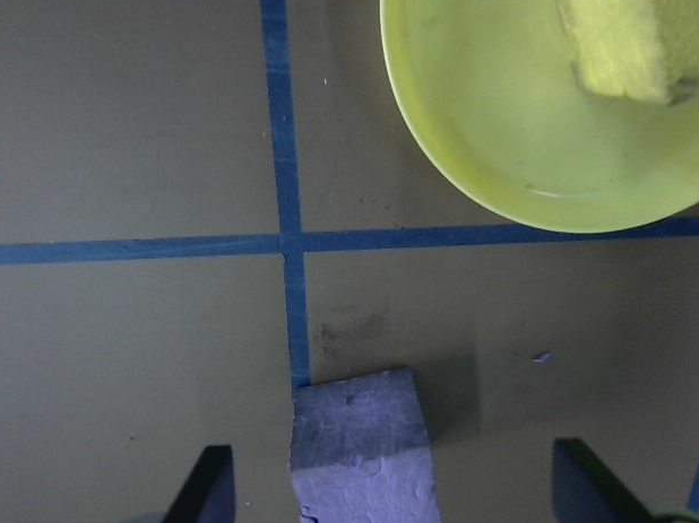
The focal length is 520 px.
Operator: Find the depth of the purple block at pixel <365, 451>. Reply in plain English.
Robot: 8.8 inches.
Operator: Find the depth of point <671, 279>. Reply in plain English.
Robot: 10.3 inches.
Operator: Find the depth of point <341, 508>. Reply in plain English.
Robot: 9.0 inches.
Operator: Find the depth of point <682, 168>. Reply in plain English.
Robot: 9.0 inches.
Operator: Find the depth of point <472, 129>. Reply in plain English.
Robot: 8.8 inches.
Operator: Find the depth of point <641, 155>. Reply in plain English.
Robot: 9.1 inches.
